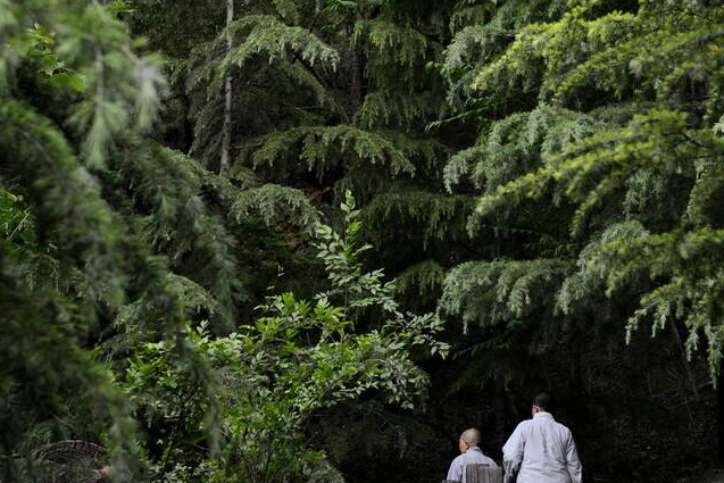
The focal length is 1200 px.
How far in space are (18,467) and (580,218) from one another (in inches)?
106

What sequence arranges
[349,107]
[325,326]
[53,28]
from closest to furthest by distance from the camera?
[53,28] → [325,326] → [349,107]

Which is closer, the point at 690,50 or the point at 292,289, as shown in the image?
the point at 690,50

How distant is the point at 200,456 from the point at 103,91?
8709 millimetres

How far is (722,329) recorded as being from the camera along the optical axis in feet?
17.3

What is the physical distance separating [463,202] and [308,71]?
9.01 ft

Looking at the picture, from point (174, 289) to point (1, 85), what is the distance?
80 centimetres

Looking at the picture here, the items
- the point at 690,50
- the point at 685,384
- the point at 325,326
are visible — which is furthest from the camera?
the point at 685,384

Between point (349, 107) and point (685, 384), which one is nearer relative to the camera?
point (349, 107)

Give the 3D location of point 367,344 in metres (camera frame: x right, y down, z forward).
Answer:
(0.05, 0.80, 9.24)

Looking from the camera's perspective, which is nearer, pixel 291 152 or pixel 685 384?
pixel 291 152

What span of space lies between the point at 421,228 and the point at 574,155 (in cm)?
1023

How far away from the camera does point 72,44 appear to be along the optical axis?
2.26 meters

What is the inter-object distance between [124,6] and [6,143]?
610 cm

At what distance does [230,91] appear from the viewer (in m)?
14.6

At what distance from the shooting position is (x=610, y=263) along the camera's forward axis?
4888 mm

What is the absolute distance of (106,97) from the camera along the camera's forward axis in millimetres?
2322

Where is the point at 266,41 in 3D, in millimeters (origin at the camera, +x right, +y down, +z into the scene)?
(-1087, -2286, 13731)

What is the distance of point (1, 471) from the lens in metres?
3.31

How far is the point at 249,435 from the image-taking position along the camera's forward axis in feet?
29.7

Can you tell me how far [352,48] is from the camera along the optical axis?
15.6 m

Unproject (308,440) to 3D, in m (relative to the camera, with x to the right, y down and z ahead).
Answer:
(-0.62, 2.32, 14.05)

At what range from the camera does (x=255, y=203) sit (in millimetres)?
13372
